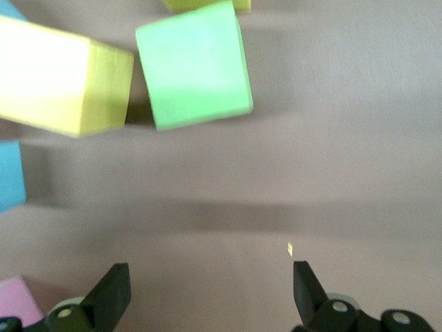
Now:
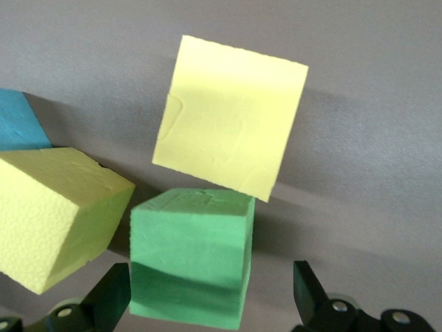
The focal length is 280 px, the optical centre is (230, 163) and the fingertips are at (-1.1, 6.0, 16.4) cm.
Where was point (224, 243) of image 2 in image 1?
[218, 30]
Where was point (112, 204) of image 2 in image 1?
[118, 64]
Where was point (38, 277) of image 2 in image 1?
[72, 120]
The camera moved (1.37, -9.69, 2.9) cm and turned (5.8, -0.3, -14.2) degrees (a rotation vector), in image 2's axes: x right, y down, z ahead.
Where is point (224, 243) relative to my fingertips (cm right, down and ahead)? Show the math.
In image 1: (218, 30)
Lens distortion: small
Corrected for the turn = (218, 30) rotated by (-5.8, 0.3, 14.2) degrees = (248, 64)
Shift in y = 64 - 243 = -179 px
Pixels from centre = 64 - 163 = -99 px
Depth = (focal length * move down - pixels from centre * move ahead) / shift = (280 * (-9.69) - (-99) * 2.9) / (-179) = (-2713.2 - (-287.1)) / (-179) = -2426.1 / (-179) = 13.6 cm
Right of the camera = (x - centre x) * depth / focal length = (224 - 230) * 13.6 / 280 = -0.3 cm
Down from the camera = (y - centre y) * depth / focal length = (243 - 163) * 13.6 / 280 = 3.9 cm
From the fingertips = (right, down, depth) - fingertips = (-0.3, 3.9, 13.6) - (-1.1, 6.0, 16.4) = (0.8, -2.1, -2.8) cm
Between the fingers? no
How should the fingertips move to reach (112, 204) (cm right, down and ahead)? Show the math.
In image 1: (118, 64)
Lens distortion: small
Corrected for the turn = (118, 64) rotated by (-5.8, 0.3, 14.2) degrees = (147, 72)
Shift in y = 72 - 204 = -132 px
Pixels from centre = 72 - 163 = -91 px
Depth = (focal length * move down - pixels from centre * move ahead) / shift = (280 * (-9.69) - (-91) * 2.9) / (-132) = (-2713.2 - (-263.9)) / (-132) = -2449.3 / (-132) = 18.6 cm
Right of the camera = (x - centre x) * depth / focal length = (112 - 230) * 18.6 / 280 = -7.8 cm
Down from the camera = (y - centre y) * depth / focal length = (204 - 163) * 18.6 / 280 = 2.7 cm
From the fingertips = (right, down, depth) - fingertips = (-7.8, 2.7, 18.6) - (-1.1, 6.0, 16.4) = (-6.7, -3.3, 2.2) cm
Between the fingers? no
